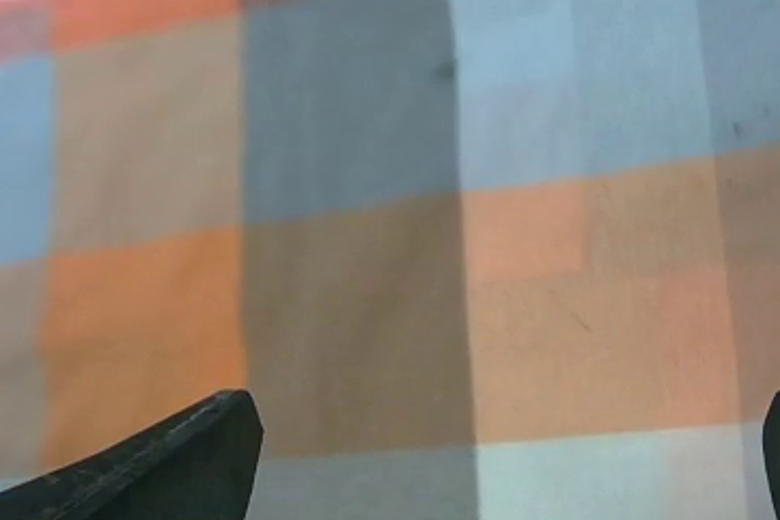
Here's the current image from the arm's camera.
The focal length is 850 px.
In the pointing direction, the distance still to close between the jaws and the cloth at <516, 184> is 18 cm.
